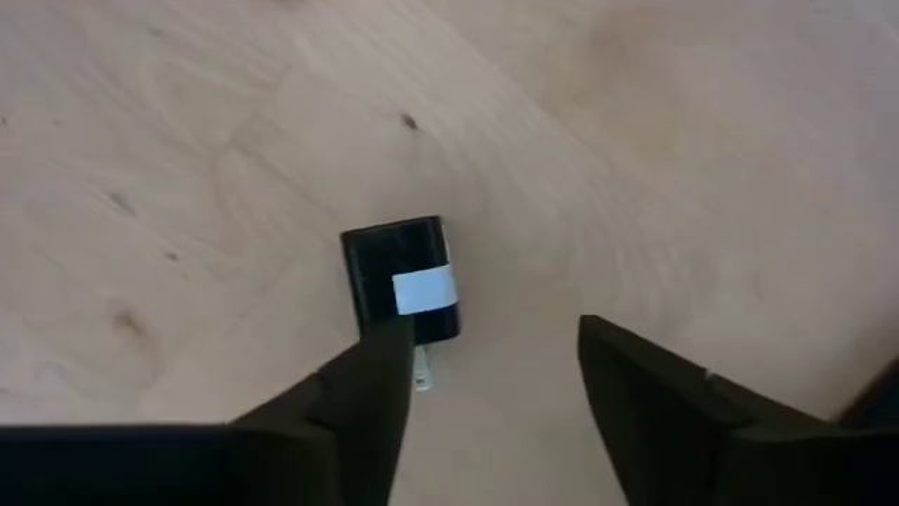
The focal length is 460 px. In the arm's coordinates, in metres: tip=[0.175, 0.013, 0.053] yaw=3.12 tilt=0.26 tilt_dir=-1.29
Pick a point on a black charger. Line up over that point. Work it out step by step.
Black charger: pixel (403, 281)
Where the gripper would land: (493, 286)
Error right in the picture ≈ -0.028 m
Error up in the picture ≈ 0.007 m
Picture right, in the arm's axes = (cos(yaw), sin(yaw)) = (cos(3.12), sin(3.12)) = (-1.000, 0.022)
Picture up, in the arm's axes = (-sin(yaw), cos(yaw)) = (-0.022, -1.000)
Move = error right × picture right + error up × picture up = -0.028 × (-1.000, 0.022) + 0.007 × (-0.022, -1.000) = (0.028, -0.008) m
Target = tip + move = (0.175, 0.013) + (0.028, -0.008) = (0.203, 0.005) m
Distance to move = √(0.028² + (-0.008)²) = 0.029 m
Lined up to begin with (within 0.02 m)? 0.029 ≥ 0.02, so no
